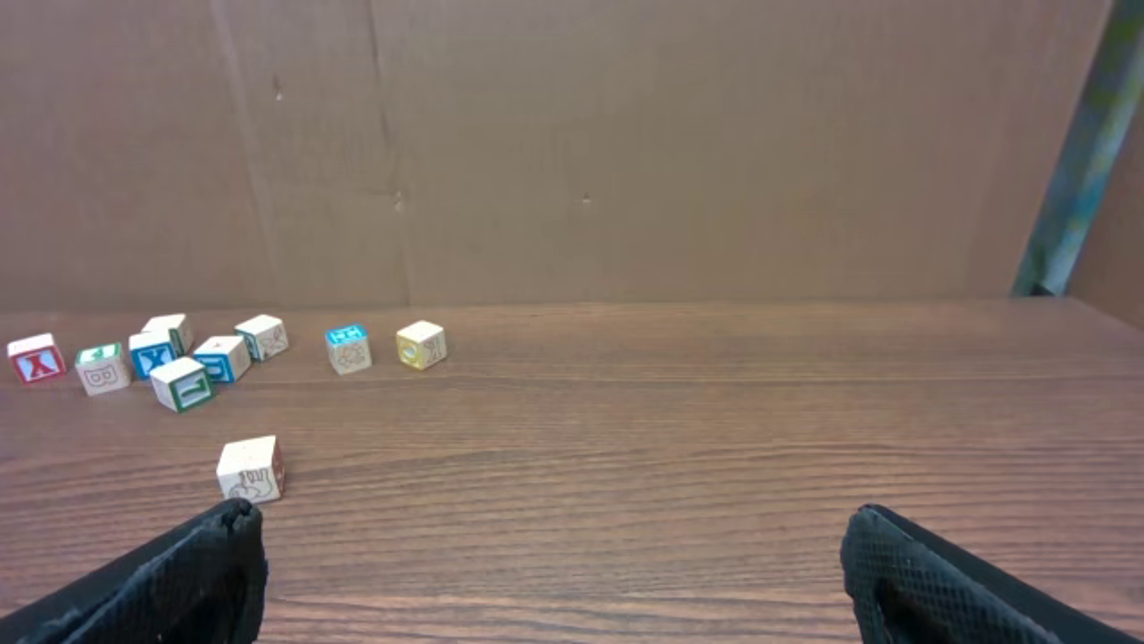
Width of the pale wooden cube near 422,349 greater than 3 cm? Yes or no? Yes.
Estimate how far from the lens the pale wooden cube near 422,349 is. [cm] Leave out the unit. 50.4
